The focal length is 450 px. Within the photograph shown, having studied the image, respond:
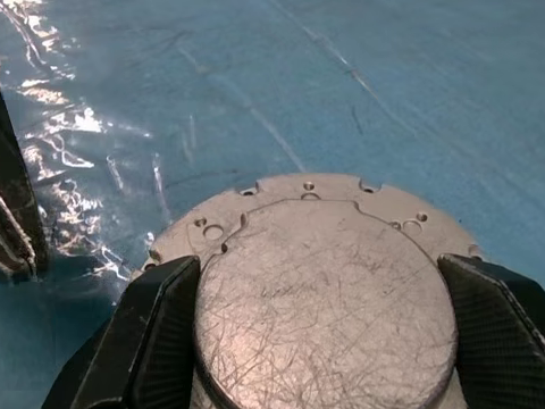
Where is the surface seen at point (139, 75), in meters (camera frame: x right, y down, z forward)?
(-0.071, -0.068, 0.240)

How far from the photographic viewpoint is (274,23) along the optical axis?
294mm

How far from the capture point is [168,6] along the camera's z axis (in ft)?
1.011

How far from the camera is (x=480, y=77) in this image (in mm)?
250

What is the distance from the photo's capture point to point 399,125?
0.216 m

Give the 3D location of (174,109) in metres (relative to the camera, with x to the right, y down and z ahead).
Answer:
(-0.047, -0.045, 0.217)

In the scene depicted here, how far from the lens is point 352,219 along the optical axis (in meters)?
0.106

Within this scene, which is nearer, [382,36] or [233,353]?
[233,353]

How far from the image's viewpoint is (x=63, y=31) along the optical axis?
277 millimetres

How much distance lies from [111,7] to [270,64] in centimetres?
12.8

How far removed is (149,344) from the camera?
2.68 inches

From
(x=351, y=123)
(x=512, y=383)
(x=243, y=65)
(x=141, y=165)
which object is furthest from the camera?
(x=243, y=65)

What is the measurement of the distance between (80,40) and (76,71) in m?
0.038

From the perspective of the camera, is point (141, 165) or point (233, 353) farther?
point (141, 165)

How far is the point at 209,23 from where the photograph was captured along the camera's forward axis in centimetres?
29.2

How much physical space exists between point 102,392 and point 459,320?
67 millimetres

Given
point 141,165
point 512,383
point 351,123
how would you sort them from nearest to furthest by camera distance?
point 512,383
point 141,165
point 351,123

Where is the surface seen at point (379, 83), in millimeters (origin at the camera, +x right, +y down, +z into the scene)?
(57, -64, 243)

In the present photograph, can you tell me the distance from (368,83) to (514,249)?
0.121 meters

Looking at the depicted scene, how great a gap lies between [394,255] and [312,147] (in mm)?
109

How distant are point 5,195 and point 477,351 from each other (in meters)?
0.089

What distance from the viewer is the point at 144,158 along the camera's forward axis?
7.31 inches

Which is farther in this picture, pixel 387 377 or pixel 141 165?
pixel 141 165
